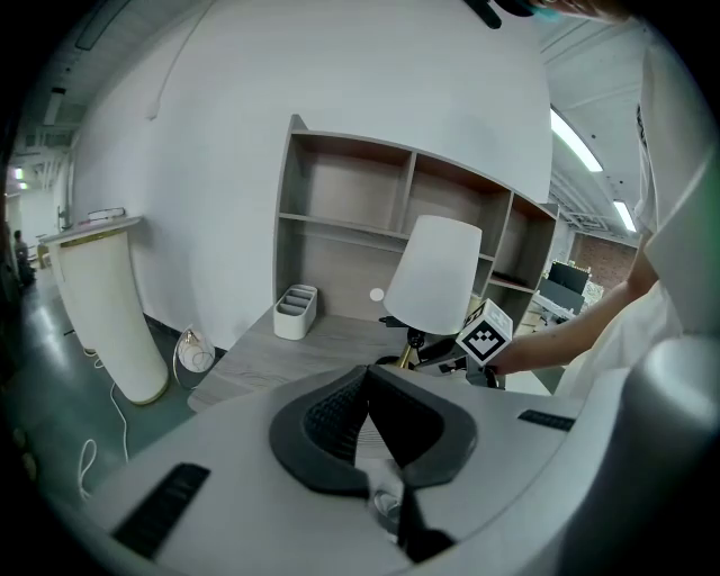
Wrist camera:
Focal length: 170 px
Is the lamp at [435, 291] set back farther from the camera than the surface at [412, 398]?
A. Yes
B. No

A

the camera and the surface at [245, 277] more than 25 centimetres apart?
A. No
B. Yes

B

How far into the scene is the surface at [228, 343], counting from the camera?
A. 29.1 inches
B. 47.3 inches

A

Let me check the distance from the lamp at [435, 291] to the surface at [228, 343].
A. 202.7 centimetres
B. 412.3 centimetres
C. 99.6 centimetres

C

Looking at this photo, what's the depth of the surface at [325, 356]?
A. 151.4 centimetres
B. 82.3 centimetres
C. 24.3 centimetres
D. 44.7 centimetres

D

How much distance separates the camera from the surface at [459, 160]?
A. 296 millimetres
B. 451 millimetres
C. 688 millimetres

B

